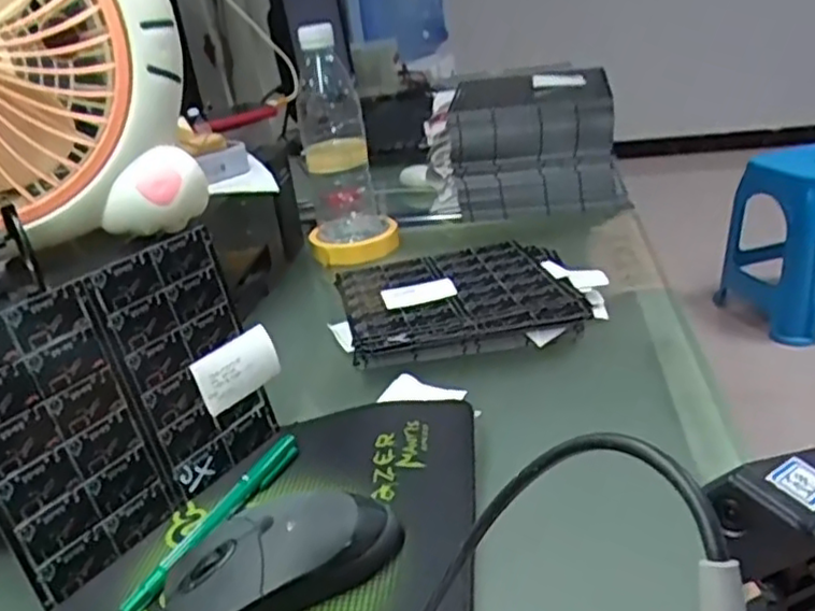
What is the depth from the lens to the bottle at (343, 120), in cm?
73.7
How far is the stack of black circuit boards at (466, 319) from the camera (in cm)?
58.4
